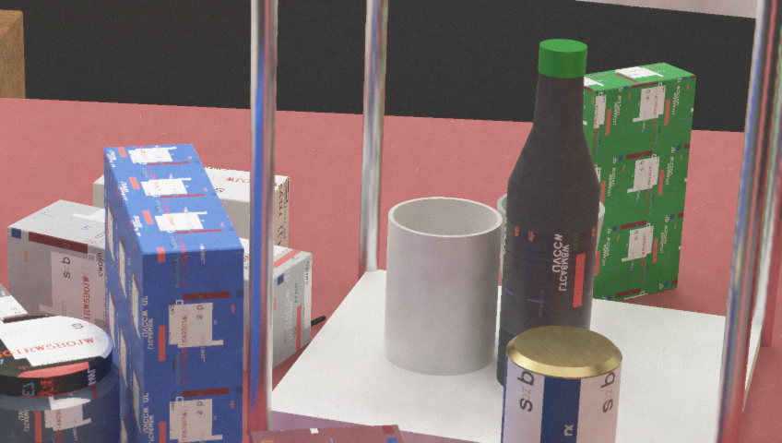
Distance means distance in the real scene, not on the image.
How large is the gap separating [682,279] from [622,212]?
0.348 ft

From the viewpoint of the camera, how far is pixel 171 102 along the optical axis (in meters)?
4.111

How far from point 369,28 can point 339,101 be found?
104.24 inches

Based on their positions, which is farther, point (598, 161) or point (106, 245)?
point (598, 161)

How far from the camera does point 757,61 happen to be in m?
1.127

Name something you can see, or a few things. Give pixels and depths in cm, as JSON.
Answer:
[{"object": "bottle", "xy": [550, 208], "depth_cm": 127.8}, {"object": "mug", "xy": [442, 285], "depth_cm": 132.8}]

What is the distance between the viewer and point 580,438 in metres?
1.130

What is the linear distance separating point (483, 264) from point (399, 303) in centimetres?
6.3

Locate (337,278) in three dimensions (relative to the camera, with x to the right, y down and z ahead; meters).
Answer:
(-0.041, 0.044, 1.551)

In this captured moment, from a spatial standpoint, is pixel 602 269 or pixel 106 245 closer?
pixel 106 245

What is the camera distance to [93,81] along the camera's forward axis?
4.101m

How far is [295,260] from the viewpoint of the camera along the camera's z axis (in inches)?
55.01

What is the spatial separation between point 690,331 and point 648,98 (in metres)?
0.175

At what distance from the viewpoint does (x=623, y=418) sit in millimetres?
1300

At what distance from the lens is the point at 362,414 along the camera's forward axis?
1292mm

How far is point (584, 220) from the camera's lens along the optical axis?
50.70 inches

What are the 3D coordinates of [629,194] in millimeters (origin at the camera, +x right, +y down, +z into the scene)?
(177, -20, 1497)

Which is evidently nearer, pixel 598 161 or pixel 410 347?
pixel 410 347
